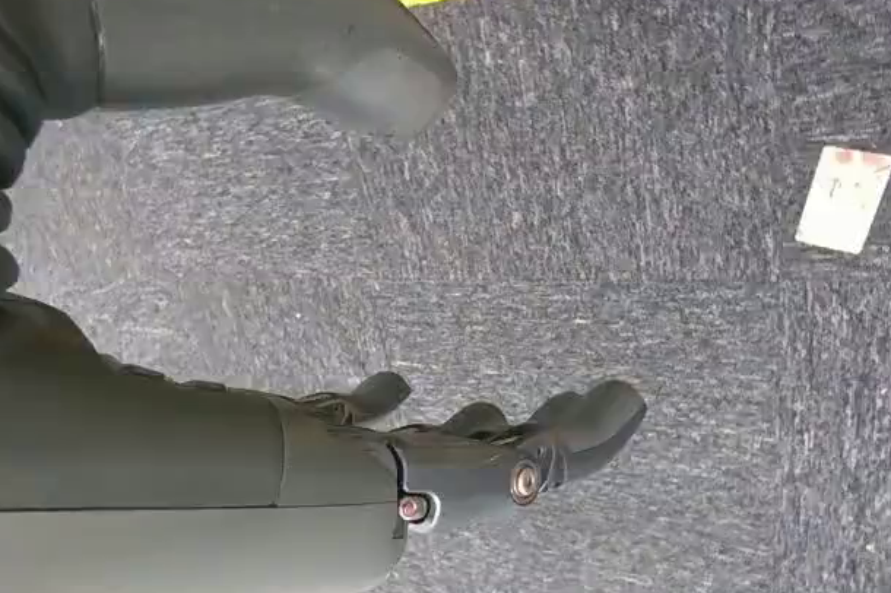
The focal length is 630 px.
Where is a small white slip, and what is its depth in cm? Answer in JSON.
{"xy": [844, 200], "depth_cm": 56.6}
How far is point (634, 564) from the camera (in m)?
0.866
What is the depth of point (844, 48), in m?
0.524
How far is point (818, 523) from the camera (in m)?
0.697
